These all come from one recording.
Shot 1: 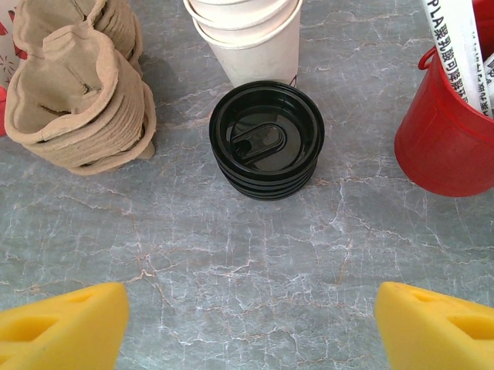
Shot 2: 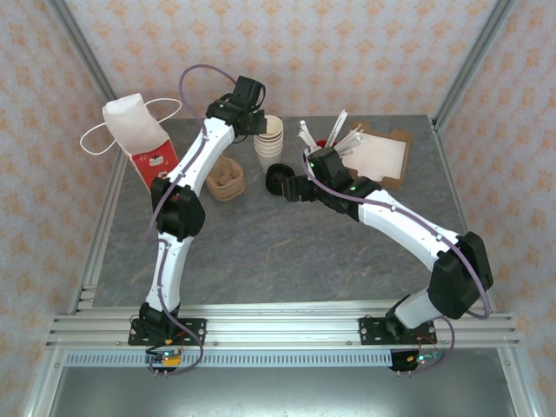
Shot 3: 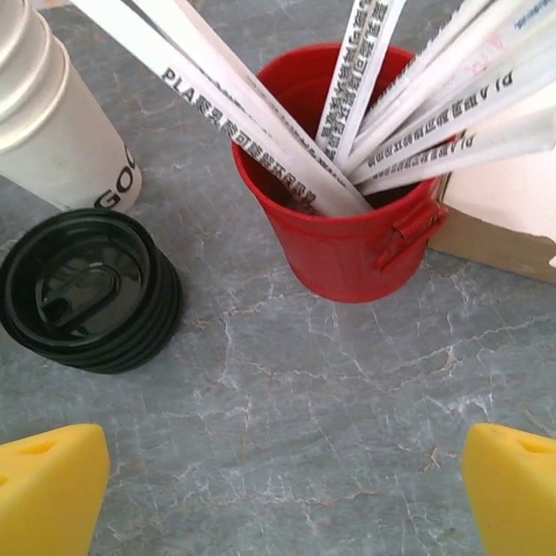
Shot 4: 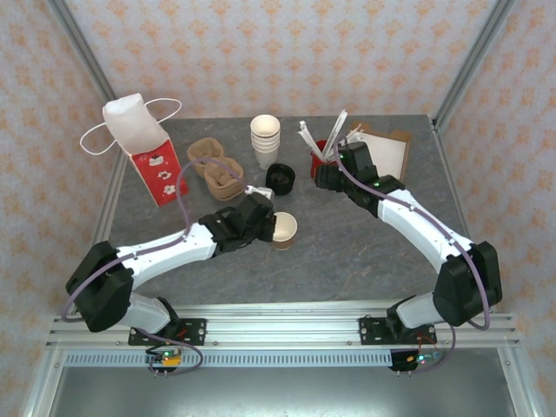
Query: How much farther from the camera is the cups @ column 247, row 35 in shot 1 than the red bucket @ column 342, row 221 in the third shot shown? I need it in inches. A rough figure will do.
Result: 2 inches.
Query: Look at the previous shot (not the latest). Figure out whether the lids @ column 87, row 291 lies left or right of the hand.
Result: Left.
